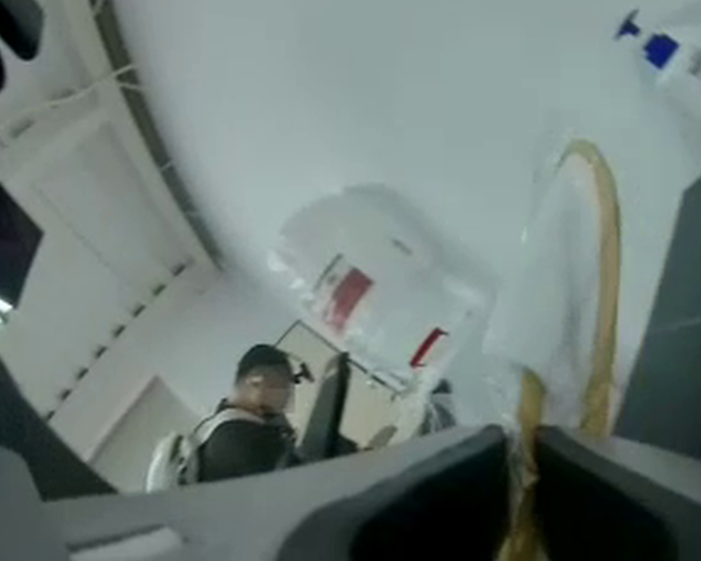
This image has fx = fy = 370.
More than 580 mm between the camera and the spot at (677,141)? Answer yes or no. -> no
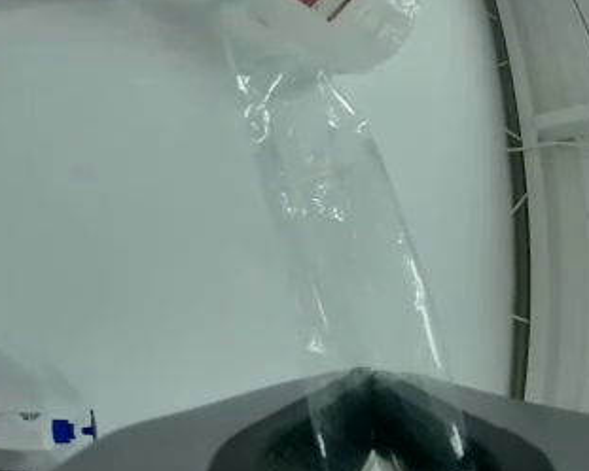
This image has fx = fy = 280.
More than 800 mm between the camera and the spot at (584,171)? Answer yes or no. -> yes
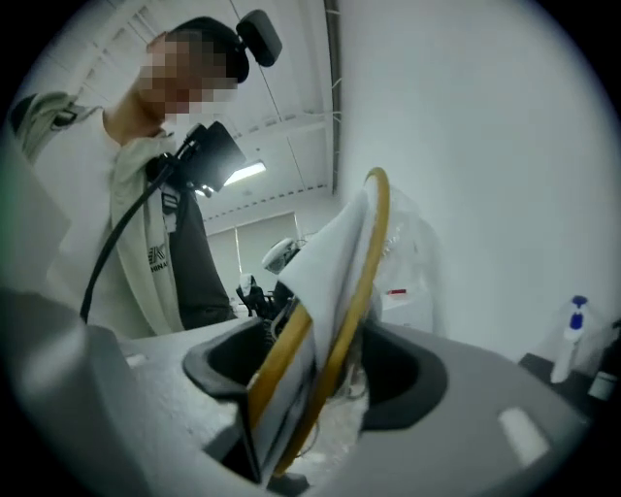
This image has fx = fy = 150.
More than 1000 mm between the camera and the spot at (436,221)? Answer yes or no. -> no
